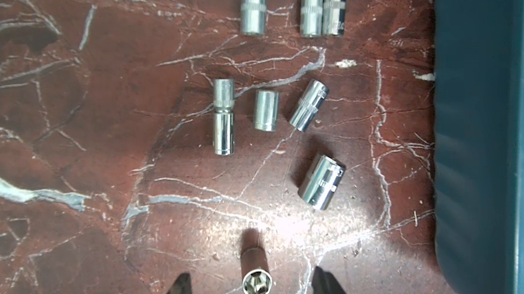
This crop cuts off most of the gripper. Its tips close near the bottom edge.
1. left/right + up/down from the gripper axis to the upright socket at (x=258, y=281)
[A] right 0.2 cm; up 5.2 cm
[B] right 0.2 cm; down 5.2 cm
[B]
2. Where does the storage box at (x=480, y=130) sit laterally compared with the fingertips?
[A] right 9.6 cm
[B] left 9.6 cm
[A]
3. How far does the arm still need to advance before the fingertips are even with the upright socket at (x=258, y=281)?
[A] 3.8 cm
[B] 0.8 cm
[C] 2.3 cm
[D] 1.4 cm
[A]
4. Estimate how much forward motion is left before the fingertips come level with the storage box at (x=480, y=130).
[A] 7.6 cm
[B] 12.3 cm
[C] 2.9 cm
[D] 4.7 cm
[D]
